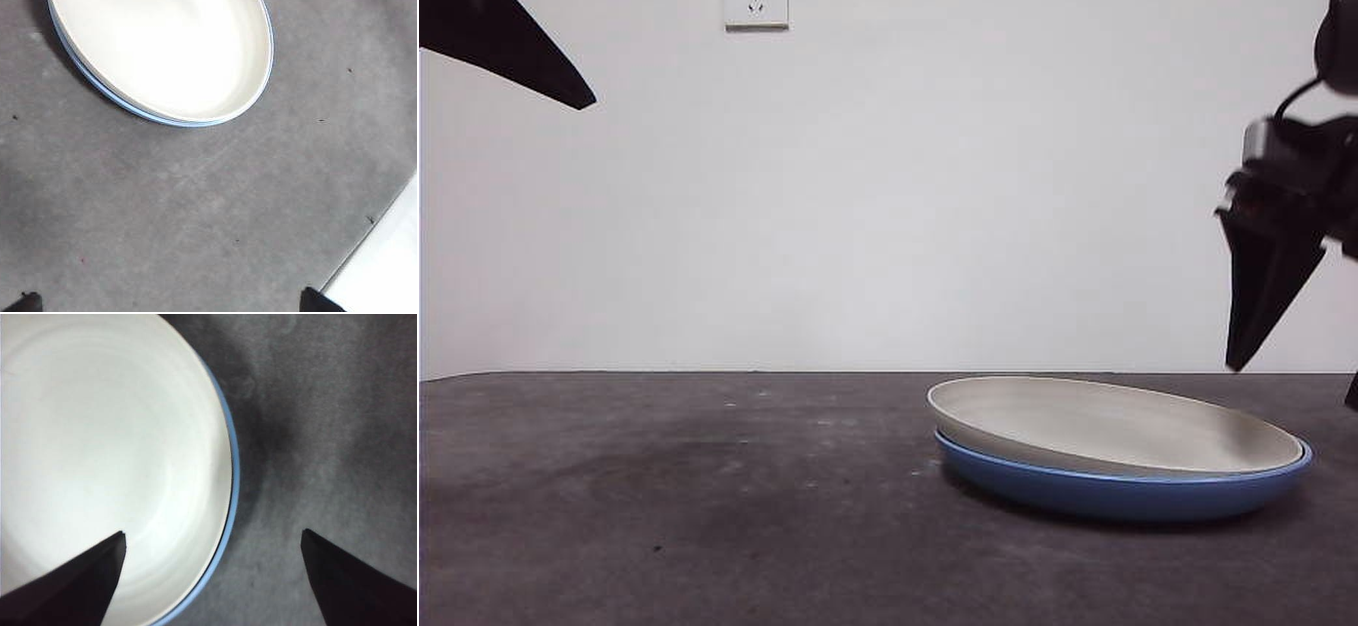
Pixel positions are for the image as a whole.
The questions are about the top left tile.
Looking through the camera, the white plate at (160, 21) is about 0.408 m away.
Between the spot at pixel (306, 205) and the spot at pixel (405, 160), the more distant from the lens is the spot at pixel (405, 160).
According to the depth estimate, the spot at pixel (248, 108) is 0.428 m from the camera.
